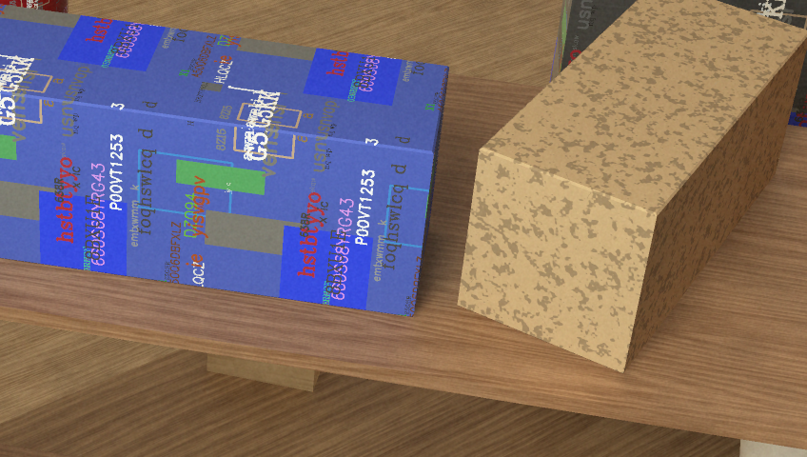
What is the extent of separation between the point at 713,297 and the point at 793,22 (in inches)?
11.69

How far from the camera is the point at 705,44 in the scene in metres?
0.760

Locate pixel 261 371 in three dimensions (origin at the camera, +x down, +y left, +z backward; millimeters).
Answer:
(87, 86, -1115)

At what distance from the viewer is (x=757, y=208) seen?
79.8 cm

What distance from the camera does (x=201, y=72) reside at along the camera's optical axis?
27.46 inches

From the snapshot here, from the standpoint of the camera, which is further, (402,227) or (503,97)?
(503,97)

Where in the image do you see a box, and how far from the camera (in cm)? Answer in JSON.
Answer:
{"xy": [629, 174], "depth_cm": 67.2}

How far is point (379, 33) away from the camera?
3084 mm

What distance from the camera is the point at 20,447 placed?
3.415 ft

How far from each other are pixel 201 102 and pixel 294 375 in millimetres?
453

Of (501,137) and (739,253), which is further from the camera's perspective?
(739,253)

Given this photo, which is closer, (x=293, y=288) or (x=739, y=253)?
(x=293, y=288)

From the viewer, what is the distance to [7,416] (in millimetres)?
2222

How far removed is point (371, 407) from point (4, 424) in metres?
0.217

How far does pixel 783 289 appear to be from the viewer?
0.750m

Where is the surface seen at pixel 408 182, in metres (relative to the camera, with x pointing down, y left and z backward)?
(-0.017, -0.002, -0.676)

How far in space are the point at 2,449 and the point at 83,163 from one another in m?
0.397

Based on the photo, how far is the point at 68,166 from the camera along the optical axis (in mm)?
688
